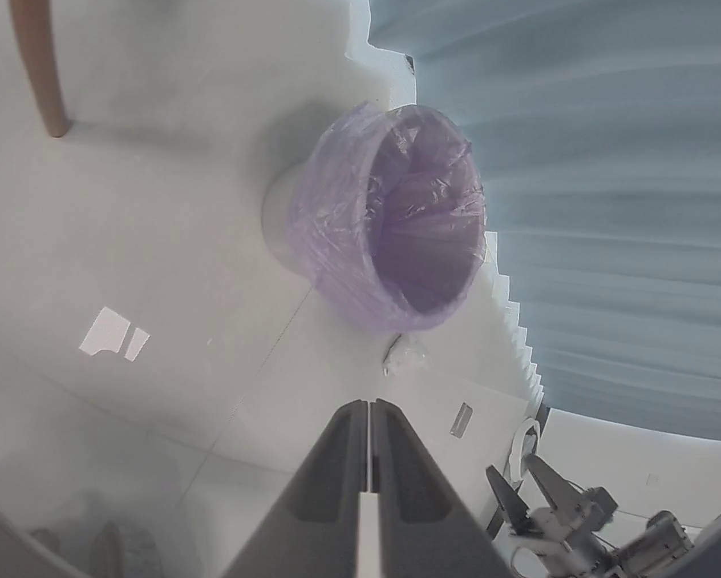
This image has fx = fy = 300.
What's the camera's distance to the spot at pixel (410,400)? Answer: 749 millimetres.
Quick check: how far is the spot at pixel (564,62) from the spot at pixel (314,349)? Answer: 641 millimetres.
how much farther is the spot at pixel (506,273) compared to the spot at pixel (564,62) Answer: 595 millimetres.
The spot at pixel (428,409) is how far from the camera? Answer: 823 millimetres.
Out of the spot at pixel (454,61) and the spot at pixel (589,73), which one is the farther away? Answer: The spot at pixel (454,61).
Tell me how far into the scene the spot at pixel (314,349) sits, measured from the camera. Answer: 513 millimetres.
